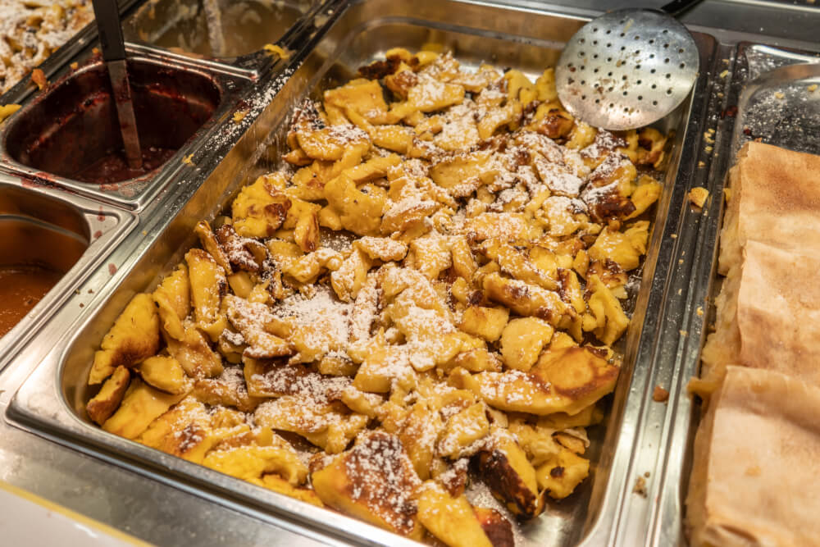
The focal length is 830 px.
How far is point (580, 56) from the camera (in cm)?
64.7
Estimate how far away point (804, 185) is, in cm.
52.2
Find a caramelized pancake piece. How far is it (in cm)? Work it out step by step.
Location: (550, 384)
Opposite edges: (480, 394), (617, 372)
Apparent span = √((617 - 480)² + (394 - 372)²) = 139 px
True span ≈ 8.0 cm
Distance from the camera = focal length × true span / apparent span = 830 × 8.0 / 139 = 47.8 cm
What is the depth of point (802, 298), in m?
0.460
